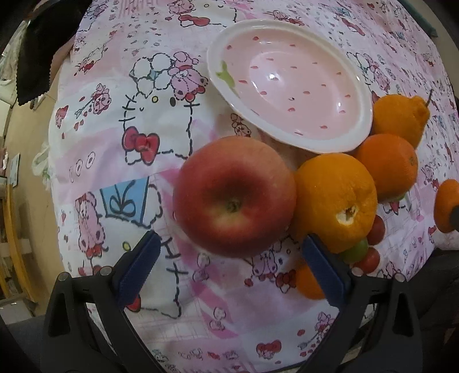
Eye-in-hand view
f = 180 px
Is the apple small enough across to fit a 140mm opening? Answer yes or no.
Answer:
Yes
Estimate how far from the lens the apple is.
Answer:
Maybe 86mm.
